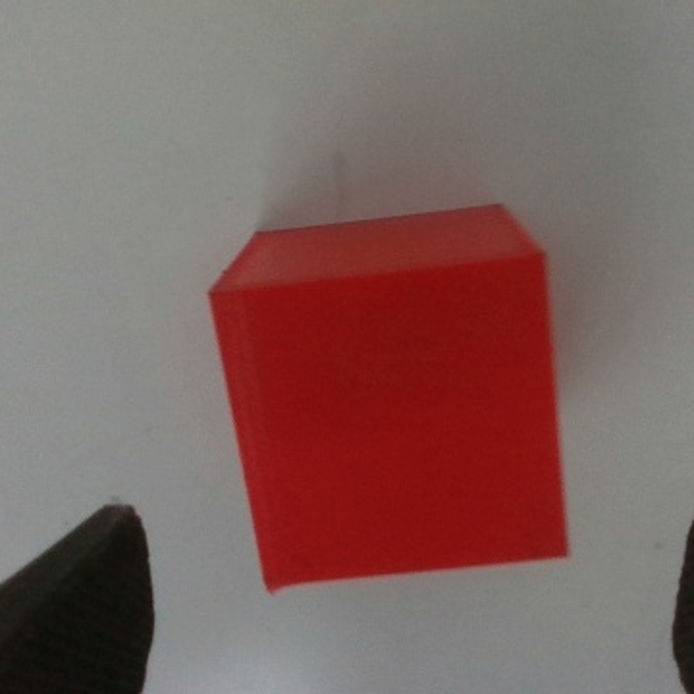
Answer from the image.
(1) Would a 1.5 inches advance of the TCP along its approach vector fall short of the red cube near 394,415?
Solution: No.
